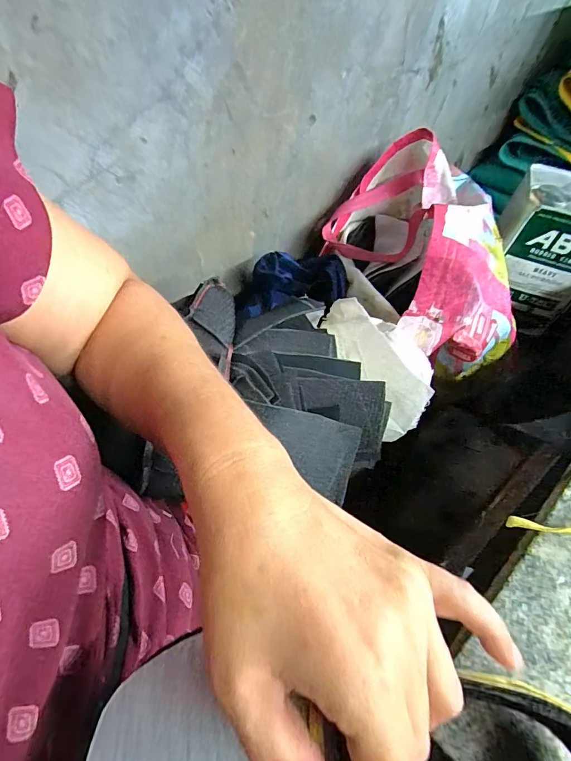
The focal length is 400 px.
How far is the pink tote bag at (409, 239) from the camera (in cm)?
55.4
